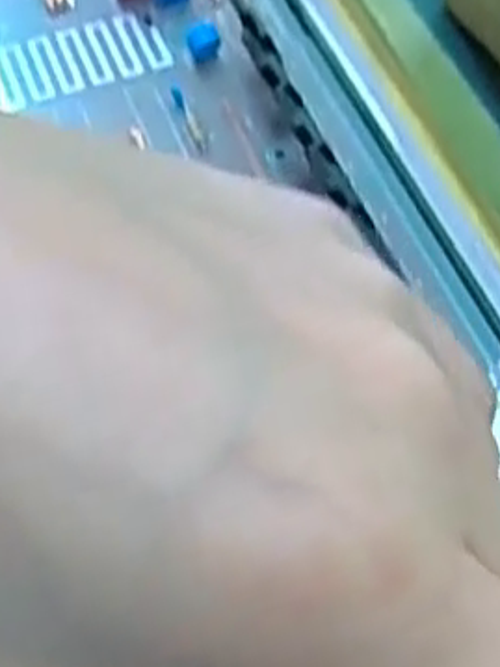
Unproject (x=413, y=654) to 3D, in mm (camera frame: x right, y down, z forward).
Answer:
(16, 32, 113)

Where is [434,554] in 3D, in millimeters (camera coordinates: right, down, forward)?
(19, 22, 115)

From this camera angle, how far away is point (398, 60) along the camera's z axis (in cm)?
34.6

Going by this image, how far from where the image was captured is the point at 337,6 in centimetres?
36.8

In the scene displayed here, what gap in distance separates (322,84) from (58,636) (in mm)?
270

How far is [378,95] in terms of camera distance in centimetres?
34.8

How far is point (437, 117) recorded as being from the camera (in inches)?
13.02

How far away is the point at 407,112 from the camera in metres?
0.34

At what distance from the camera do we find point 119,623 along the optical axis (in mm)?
114

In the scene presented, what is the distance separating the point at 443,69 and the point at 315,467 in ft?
0.80

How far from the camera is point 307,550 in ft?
0.36

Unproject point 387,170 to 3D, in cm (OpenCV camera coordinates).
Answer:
(4.0, -4.7, 34.1)

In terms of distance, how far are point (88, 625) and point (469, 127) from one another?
0.765 ft

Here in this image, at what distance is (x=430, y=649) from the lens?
4.48 inches

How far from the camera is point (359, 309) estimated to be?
13.0 cm
